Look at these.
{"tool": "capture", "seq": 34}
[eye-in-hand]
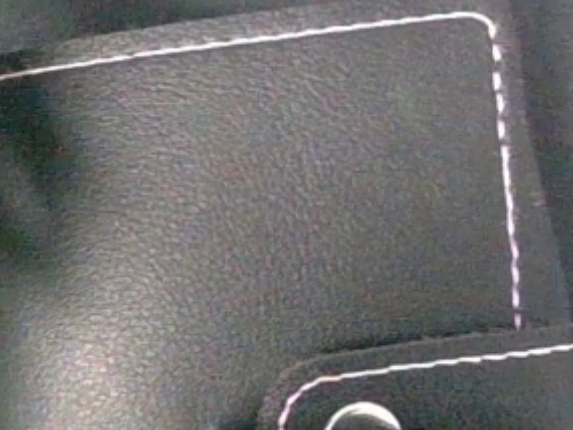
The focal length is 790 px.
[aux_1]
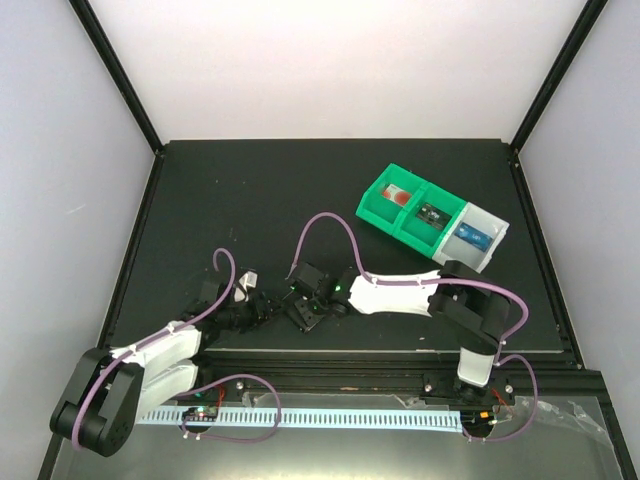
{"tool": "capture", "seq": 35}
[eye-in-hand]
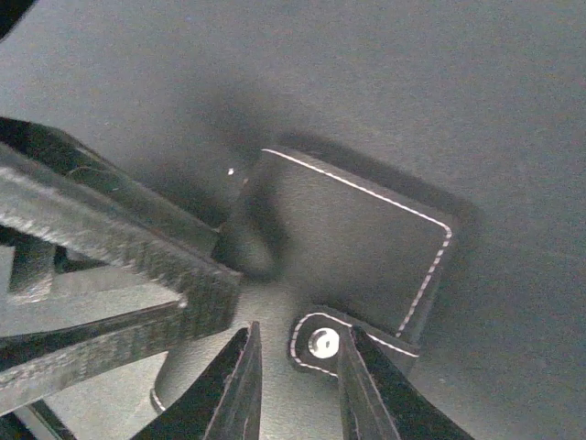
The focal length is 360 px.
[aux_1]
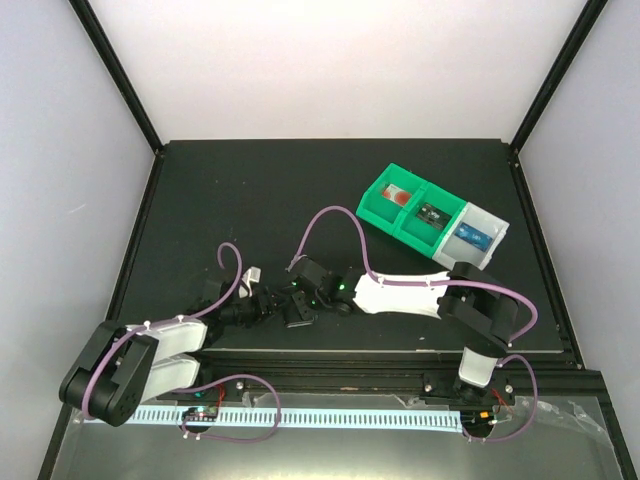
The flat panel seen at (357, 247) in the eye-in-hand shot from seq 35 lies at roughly 12 cm from the camera.
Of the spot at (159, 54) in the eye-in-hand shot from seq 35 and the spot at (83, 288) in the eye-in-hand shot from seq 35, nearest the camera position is the spot at (83, 288) in the eye-in-hand shot from seq 35.
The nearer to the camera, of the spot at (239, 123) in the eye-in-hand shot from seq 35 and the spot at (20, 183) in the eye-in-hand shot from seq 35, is the spot at (20, 183) in the eye-in-hand shot from seq 35.
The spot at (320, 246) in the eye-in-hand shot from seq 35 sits 13 cm from the camera.
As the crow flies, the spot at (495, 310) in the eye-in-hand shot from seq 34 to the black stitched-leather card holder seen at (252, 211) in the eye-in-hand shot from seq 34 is 3 cm.
